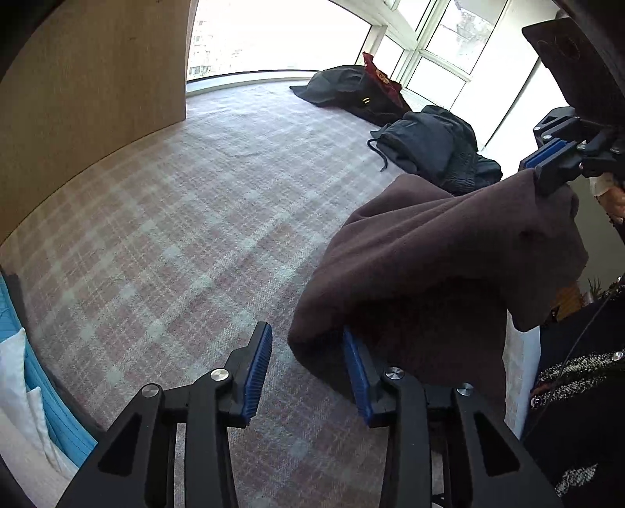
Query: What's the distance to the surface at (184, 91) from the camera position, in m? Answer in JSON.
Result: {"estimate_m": 0.251}
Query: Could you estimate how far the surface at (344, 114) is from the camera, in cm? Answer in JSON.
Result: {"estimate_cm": 45.5}
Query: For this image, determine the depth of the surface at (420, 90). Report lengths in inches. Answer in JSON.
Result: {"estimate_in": 50.7}
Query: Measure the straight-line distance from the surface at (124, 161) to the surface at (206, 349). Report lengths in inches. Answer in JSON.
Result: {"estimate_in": 10.0}
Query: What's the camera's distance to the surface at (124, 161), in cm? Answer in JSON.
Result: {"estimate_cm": 21.0}
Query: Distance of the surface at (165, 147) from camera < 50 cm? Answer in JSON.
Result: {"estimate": true}
